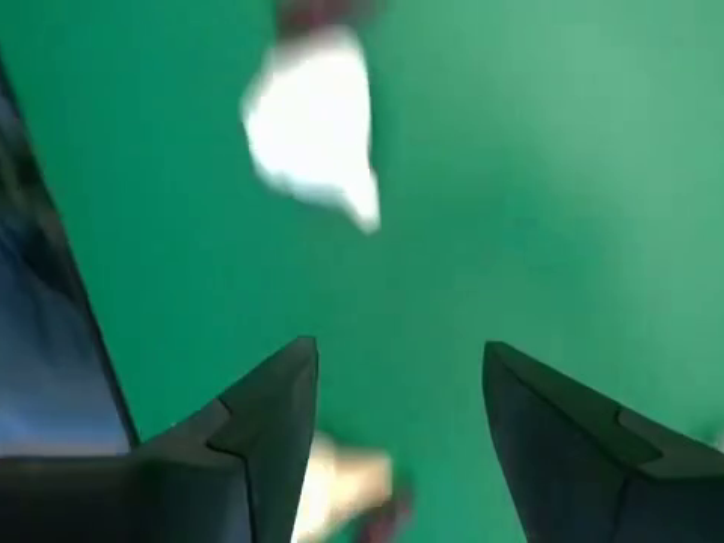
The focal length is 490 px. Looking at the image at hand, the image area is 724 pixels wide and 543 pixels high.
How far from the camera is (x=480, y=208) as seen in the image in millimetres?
232

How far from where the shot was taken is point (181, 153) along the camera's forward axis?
0.272 metres

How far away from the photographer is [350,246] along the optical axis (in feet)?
0.839

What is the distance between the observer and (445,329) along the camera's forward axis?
0.251m

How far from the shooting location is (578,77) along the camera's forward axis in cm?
20.9

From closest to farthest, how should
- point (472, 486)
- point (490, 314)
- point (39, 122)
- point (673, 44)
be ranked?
point (673, 44), point (490, 314), point (472, 486), point (39, 122)

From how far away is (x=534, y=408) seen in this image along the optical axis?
8.2 cm

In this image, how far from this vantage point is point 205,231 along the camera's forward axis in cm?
27.9

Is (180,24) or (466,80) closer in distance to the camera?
(466,80)

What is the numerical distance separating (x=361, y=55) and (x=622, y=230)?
0.145 metres

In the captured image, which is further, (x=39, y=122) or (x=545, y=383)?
(x=39, y=122)

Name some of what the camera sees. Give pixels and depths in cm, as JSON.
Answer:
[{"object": "white bulb", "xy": [312, 128], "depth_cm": 21.1}]

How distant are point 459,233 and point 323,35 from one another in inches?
4.51

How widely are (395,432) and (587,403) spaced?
209 mm

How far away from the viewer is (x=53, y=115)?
29.2 centimetres

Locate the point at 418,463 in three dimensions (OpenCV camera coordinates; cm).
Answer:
(3.2, 10.8, 27.2)

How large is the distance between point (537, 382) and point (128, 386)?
308 mm

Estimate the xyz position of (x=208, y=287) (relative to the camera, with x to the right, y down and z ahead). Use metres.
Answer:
(-0.090, 0.009, 0.287)
